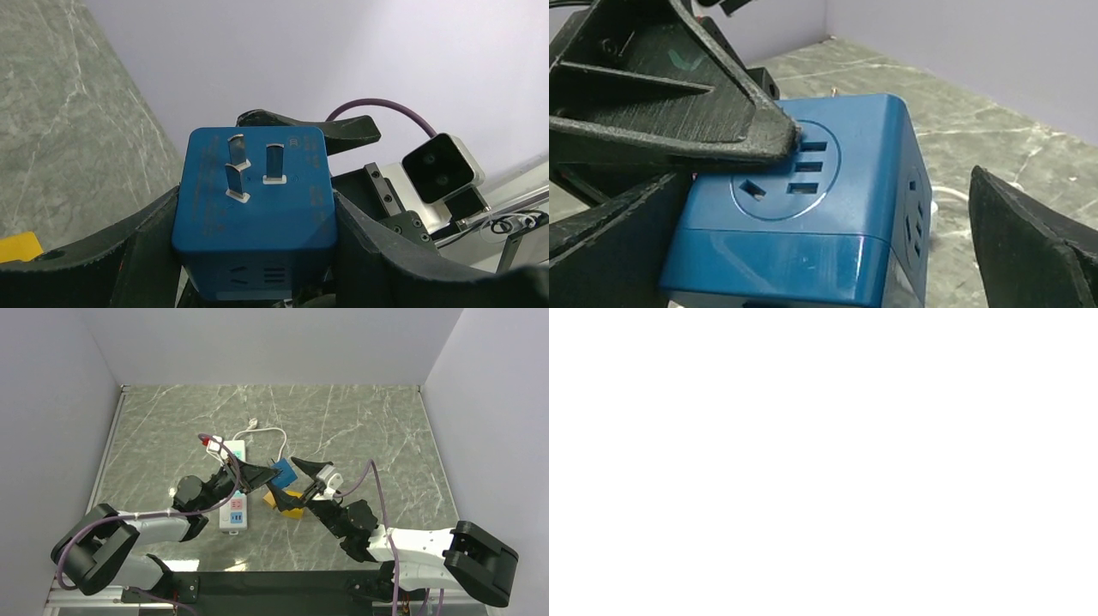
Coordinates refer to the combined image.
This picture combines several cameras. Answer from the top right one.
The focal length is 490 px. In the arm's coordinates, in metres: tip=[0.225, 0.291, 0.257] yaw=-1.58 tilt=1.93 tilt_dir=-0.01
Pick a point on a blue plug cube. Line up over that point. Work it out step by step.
Blue plug cube: pixel (799, 211)
Where the gripper would land: (828, 181)
Offset right in the image: about -0.006 m
Offset up in the image: about -0.027 m
Image right, in the arm's axes = (cos(yaw), sin(yaw)) = (cos(-1.58), sin(-1.58)) = (-0.009, -1.000)
Image up, in the arm's axes = (-sin(yaw), cos(yaw)) = (1.000, -0.009)
Move = offset right * image right + offset up * image up = -0.006 * (-0.009, -1.000) + (-0.027) * (1.000, -0.009) = (-0.027, 0.006) m
Target = tip + move = (0.225, 0.291) + (-0.027, 0.006) = (0.198, 0.297) m
Length of the move = sqrt((-0.027)^2 + 0.006^2) = 0.028 m
Lined up already (within 0.02 m)? 0.028 >= 0.02, so no
